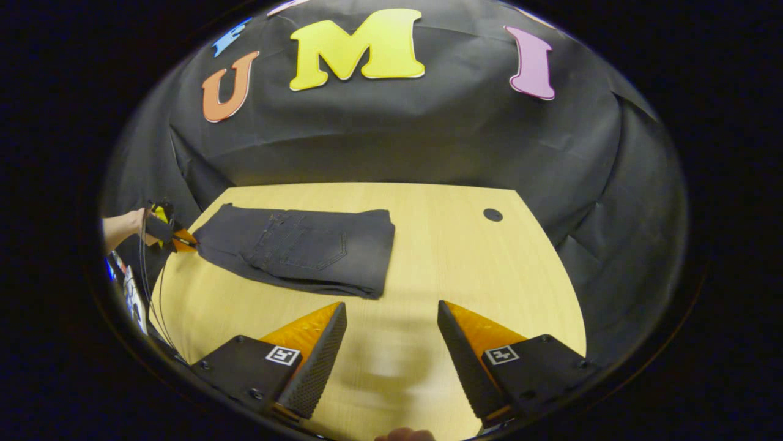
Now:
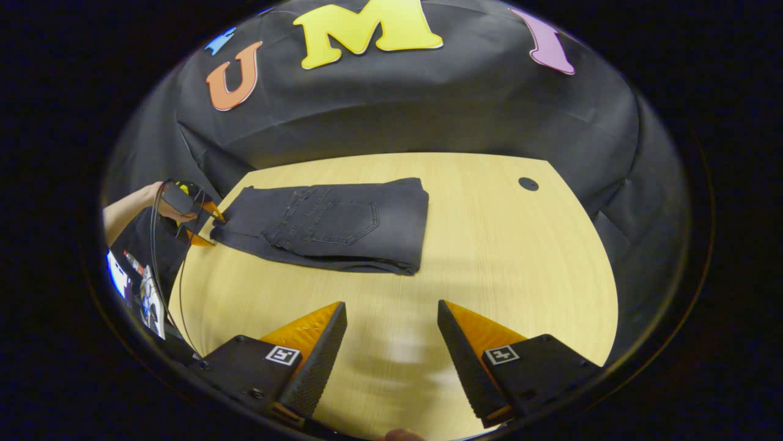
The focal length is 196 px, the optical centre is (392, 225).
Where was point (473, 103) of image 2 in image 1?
[446, 136]
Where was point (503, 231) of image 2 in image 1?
[464, 260]
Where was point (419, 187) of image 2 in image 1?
[387, 219]
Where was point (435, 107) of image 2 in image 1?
[409, 139]
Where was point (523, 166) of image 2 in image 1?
[489, 197]
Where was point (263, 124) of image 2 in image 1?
[247, 142]
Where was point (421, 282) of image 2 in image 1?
[384, 305]
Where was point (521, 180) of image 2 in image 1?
[486, 211]
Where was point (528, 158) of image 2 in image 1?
[496, 188]
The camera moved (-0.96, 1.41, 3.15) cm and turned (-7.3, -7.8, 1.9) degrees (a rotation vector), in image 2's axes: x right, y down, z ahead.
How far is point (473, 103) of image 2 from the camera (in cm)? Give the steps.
Match in image 1: (446, 136)
Lens distortion: too large to triangulate
Depth ≈ 36.7 cm
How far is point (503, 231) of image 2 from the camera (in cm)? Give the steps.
Match in image 1: (464, 260)
Lens distortion: too large to triangulate
Depth ≈ 32.5 cm
